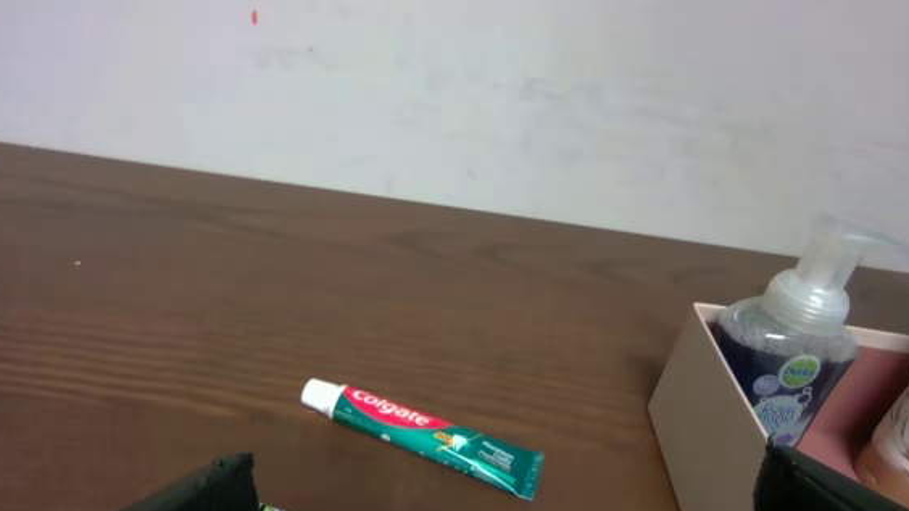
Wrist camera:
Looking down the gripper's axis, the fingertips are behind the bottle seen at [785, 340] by 6.8 inches.
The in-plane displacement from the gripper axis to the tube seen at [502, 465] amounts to 0.1 inches right and 5.8 inches down.
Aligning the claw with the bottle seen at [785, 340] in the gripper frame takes 6.2 inches right and 3.0 inches down.
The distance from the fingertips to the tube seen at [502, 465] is 8.3 inches.
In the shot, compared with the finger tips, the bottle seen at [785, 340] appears higher.
